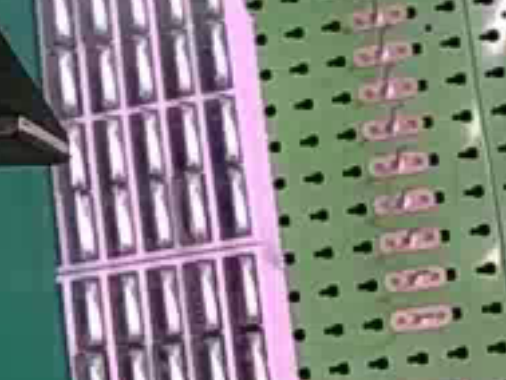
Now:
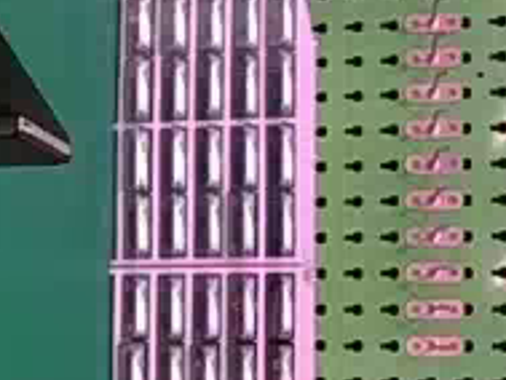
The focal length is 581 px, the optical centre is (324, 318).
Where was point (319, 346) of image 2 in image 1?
[299, 335]
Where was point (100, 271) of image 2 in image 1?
[47, 281]
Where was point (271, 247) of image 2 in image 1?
[226, 229]
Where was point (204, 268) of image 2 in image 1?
[156, 262]
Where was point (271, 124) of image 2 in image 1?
[209, 99]
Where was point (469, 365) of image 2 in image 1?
[460, 333]
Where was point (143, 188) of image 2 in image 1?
[81, 186]
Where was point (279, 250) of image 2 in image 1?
[234, 230]
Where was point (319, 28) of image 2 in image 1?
[254, 4]
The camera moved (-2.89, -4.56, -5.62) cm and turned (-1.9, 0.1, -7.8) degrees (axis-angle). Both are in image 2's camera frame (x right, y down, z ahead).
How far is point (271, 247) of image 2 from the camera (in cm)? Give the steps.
In image 1: (226, 229)
Lens distortion: small
Without the rotation = (226, 229) rotated by (1.9, -0.1, 7.8) degrees = (239, 197)
Shift in y = 197 - 247 = -50 px
Pixels from centre = 197 - 318 = -121 px
Depth = (focal length * move down - pixels from centre * move ahead) / shift = (581 * (-4.56) - (-121) * (-5.62)) / (-50) = (-2649.36 - 680.02) / (-50) = -3329.38 / (-50) = 66.6 cm
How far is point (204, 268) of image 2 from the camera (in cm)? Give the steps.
In image 1: (156, 262)
Lens distortion: small
Without the rotation = (156, 262) rotated by (1.9, -0.1, 7.8) degrees = (165, 220)
Shift in y = 220 - 268 = -48 px
Pixels from centre = 220 - 318 = -98 px
Depth = (focal length * move down - pixels from centre * move ahead) / shift = (581 * (-4.56) - (-98) * (-5.62)) / (-48) = (-2649.36 - 550.76) / (-48) = -3200.12 / (-48) = 66.7 cm
